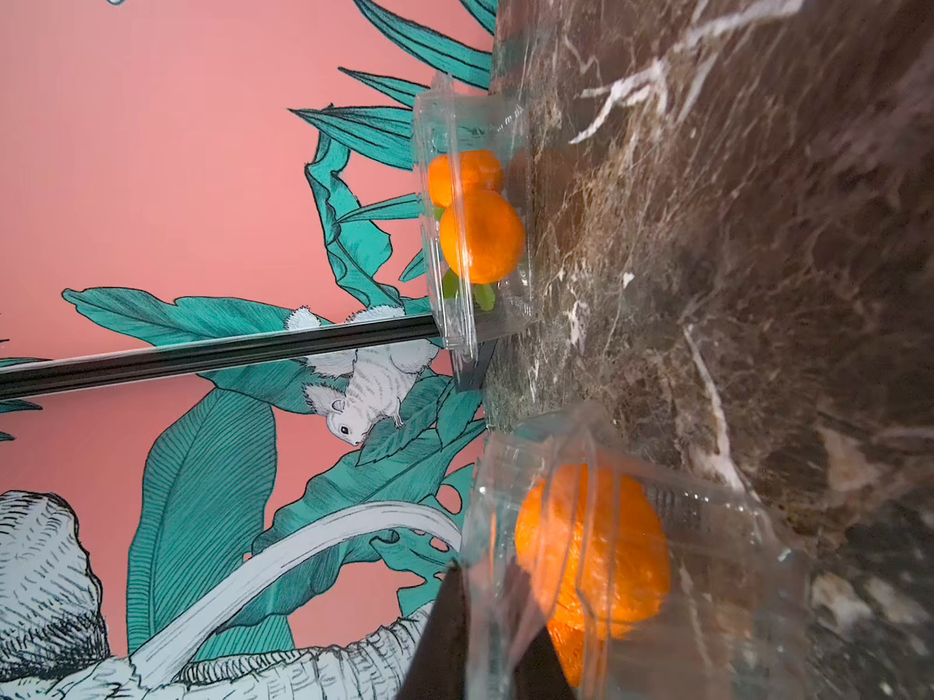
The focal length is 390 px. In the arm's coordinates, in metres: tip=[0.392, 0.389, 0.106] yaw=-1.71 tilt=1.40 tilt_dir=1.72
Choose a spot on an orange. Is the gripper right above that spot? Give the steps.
Orange: pixel (492, 227)
Where the gripper would land: (808, 518)
Gap right in the picture ≈ -0.218 m
Gap up in the picture ≈ -0.020 m (measured parallel to the ground, though from here the point appears above the landing spot)
Picture right, in the arm's axes = (cos(yaw), sin(yaw)) = (cos(-1.71), sin(-1.71)) = (-0.139, -0.990)
Picture up, in the arm's axes = (-sin(yaw), cos(yaw)) = (0.990, -0.139)
Move = gap right · picture right + gap up · picture up = -0.218 · (-0.139, -0.990) + (-0.020) · (0.990, -0.139) = (0.011, 0.219) m
Target = tip + move = (0.392, 0.389) + (0.011, 0.219) = (0.403, 0.608) m
Distance to move = √(0.011² + 0.219²) = 0.219 m
Lined up (within 0.02 m)? 0.219 ≥ 0.02, so no
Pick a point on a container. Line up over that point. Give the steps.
Container: pixel (733, 577)
Where the gripper would land: (808, 518)
Gap right in the picture ≈ 0.000 m
Gap up in the picture ≈ -0.036 m
Picture right, in the arm's axes = (cos(yaw), sin(yaw)) = (cos(-1.71), sin(-1.71)) = (-0.139, -0.990)
Picture up, in the arm's axes = (-sin(yaw), cos(yaw)) = (0.990, -0.139)
Move = gap right · picture right + gap up · picture up = 0.000 · (-0.139, -0.990) + (-0.036) · (0.990, -0.139) = (-0.036, 0.005) m
Target = tip + move = (0.392, 0.389) + (-0.036, 0.005) = (0.356, 0.394) m
Distance to move = √((-0.036)² + 0.005²) = 0.036 m
Already lined up (within 0.02 m)? 0.036 ≥ 0.02, so no
